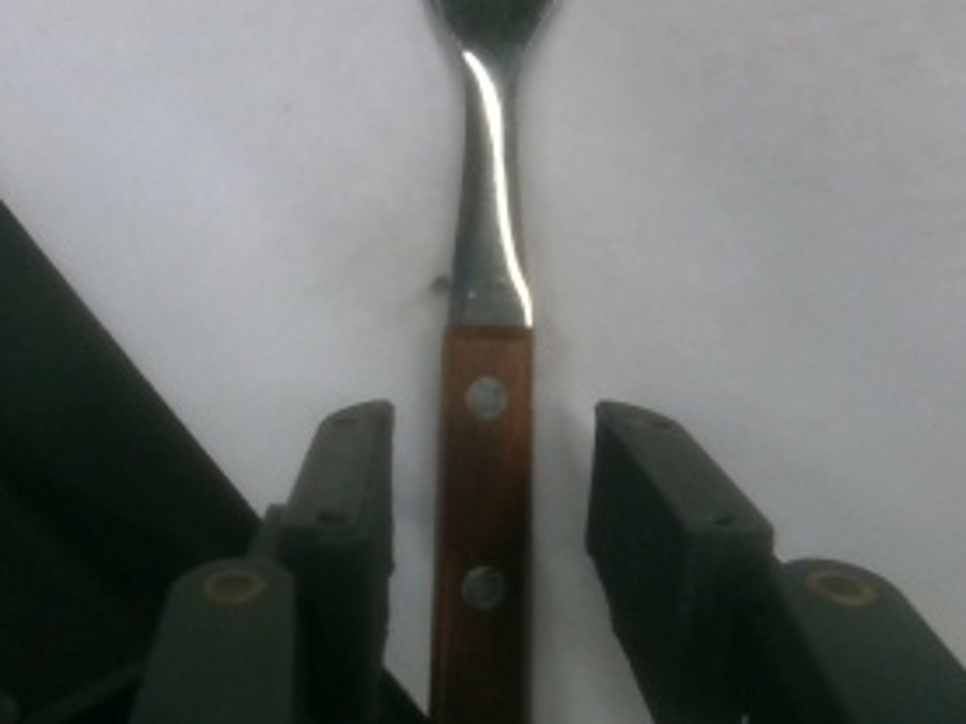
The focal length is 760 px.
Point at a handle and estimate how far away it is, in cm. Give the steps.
Position in the image: (481, 599)
Endpoints: (437, 576), (525, 578)
Span in the image = √((525 - 437)² + (578 - 576)²) = 88 px
True span ≈ 1.1 cm
Distance = focal length × true span / span in the image = 760 × 1.1 / 88 = 9.5 cm
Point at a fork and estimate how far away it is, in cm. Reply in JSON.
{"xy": [470, 683], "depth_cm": 9.7}
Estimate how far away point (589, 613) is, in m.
0.12
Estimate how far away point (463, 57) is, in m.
0.12
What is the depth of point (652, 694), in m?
0.08
